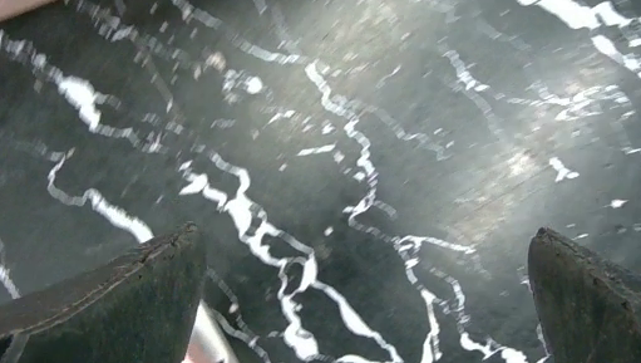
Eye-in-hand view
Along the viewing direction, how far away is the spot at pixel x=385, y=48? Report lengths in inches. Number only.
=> 10.7
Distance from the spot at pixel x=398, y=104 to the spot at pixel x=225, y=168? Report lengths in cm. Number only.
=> 9.3
